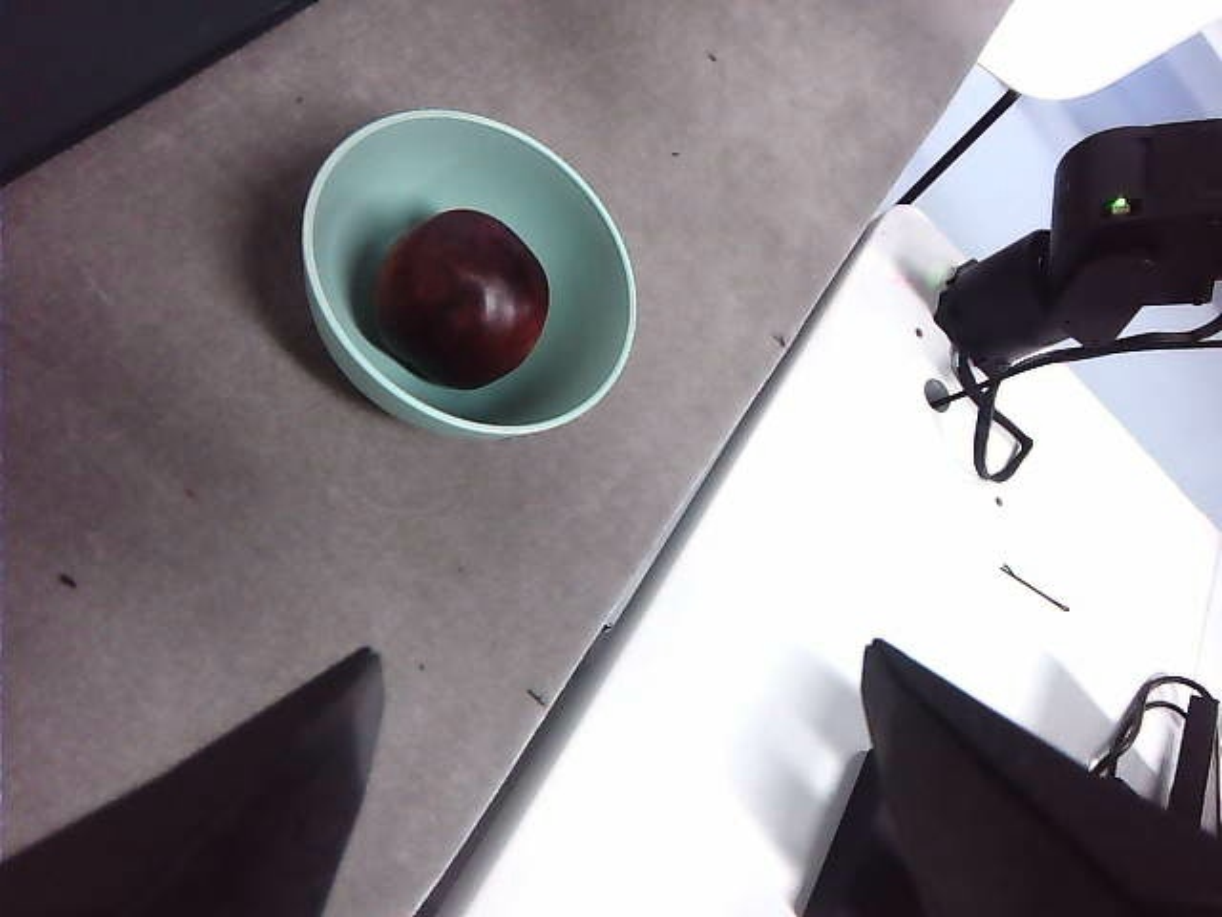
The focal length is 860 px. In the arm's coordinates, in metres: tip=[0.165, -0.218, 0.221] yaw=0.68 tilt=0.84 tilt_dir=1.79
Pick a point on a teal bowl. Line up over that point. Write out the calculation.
Teal bowl: at (409, 167)
Where the gripper would land: (360, 744)
Gap right in the picture ≈ -0.011 m (measured in the arm's xy plane; from this camera angle, the point appears right of the landing spot)
Gap up in the picture ≈ 0.202 m
Picture right, in the arm's axes = (cos(yaw), sin(yaw)) = (cos(0.68), sin(0.68)) = (0.778, 0.629)
Picture up, in the arm's axes = (-sin(yaw), cos(yaw)) = (-0.629, 0.778)
Move = gap right · picture right + gap up · picture up = -0.011 · (0.778, 0.629) + 0.202 · (-0.629, 0.778) = (-0.136, 0.150) m
Target = tip + move = (0.165, -0.218) + (-0.136, 0.150) = (0.029, -0.068) m
Length of the move = √((-0.136)² + 0.150²) = 0.202 m
Already lined up (within 0.02 m)? 0.202 ≥ 0.02, so no
